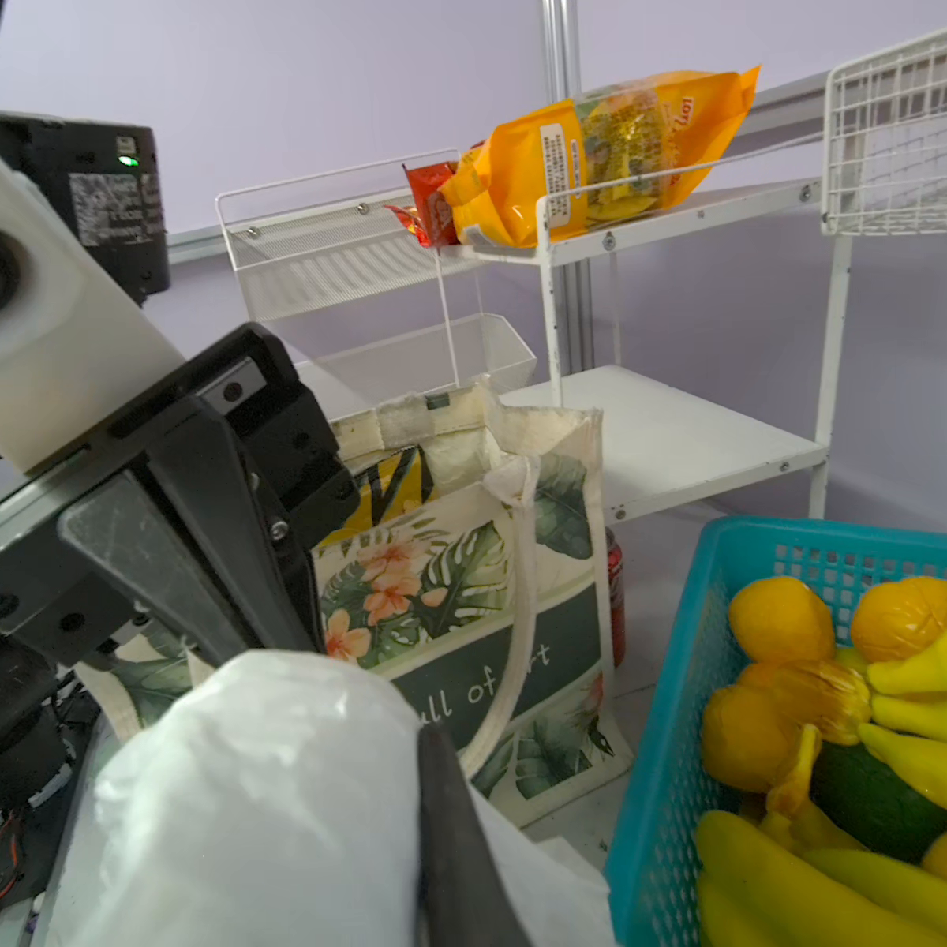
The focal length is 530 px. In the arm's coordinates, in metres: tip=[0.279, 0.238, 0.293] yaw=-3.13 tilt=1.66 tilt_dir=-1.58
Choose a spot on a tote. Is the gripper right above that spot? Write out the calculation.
Tote: pixel (478, 589)
Going straight down, the gripper lands at: (401, 761)
Gap right in the image ≈ 0.029 m
Gap up in the image ≈ 0.197 m
Image right, in the arm's axes = (cos(yaw), sin(yaw)) = (cos(-3.13), sin(-3.13)) = (-1.000, -0.012)
Image up, in the arm's axes = (-sin(yaw), cos(yaw)) = (0.012, -1.000)
Move = gap right * image right + gap up * image up = 0.029 * (-1.000, -0.012) + 0.197 * (0.012, -1.000) = (-0.027, -0.197) m
New position = tip + move = (0.279, 0.238) + (-0.027, -0.197) = (0.252, 0.041) m
Length of the move = sqrt((-0.027)^2 + (-0.197)^2) = 0.199 m
Lined up (within 0.02 m)? 0.199 >= 0.02, so no
